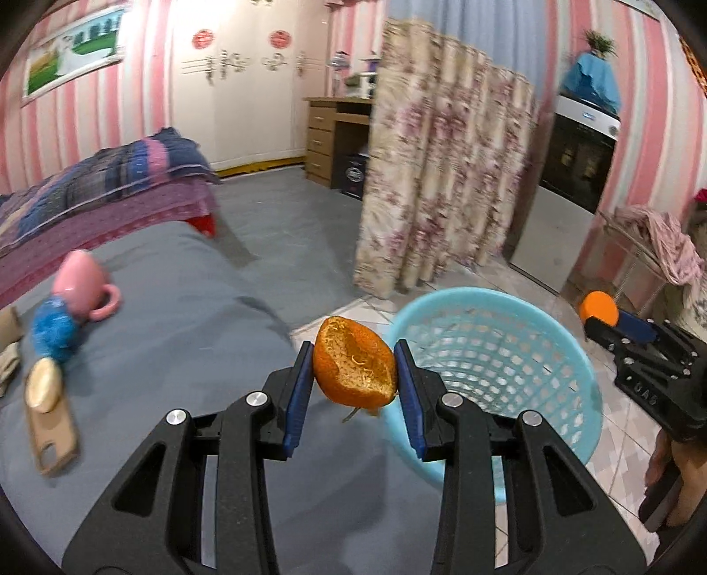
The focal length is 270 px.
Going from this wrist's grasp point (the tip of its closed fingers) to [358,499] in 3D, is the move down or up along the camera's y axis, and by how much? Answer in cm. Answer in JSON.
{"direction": "down", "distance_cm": 10.7}

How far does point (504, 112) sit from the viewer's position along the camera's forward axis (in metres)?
0.782

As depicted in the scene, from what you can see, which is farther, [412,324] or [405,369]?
[412,324]

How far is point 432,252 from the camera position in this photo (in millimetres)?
1006

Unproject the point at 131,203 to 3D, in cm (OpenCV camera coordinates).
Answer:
(-89.8, -31.7, 79.7)

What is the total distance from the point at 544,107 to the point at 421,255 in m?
1.257

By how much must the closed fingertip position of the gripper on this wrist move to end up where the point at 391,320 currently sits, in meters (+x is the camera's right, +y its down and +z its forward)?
(0.136, 0.104, 0.840)

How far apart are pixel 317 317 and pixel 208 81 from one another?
226.0cm

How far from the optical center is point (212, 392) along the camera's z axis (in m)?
0.187

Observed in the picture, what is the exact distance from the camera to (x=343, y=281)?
1.144 m

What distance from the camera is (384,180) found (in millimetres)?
739

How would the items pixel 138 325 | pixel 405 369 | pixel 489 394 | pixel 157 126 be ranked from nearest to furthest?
1. pixel 405 369
2. pixel 138 325
3. pixel 489 394
4. pixel 157 126

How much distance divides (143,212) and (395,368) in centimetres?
120.0

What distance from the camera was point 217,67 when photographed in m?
1.593

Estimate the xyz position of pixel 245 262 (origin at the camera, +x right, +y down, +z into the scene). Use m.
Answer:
(-0.501, -0.089, 1.194)

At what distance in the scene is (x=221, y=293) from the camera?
0.276 metres

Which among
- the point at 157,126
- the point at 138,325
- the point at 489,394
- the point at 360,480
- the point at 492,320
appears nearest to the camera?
the point at 360,480

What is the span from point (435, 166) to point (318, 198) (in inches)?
49.22

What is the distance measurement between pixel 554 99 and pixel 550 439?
1.800 meters

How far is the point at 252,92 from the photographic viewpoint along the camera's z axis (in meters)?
1.949

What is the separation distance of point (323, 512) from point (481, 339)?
294 millimetres

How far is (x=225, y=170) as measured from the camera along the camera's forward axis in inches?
87.18

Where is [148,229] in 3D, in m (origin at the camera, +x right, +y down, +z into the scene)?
(-0.357, -0.090, 0.371)

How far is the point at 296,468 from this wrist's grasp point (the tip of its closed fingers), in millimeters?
102

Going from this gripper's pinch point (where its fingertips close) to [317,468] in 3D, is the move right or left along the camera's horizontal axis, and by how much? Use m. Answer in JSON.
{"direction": "left", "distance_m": 0.024}

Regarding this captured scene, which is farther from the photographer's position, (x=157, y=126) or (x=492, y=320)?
(x=157, y=126)

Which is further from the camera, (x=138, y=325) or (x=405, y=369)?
(x=138, y=325)
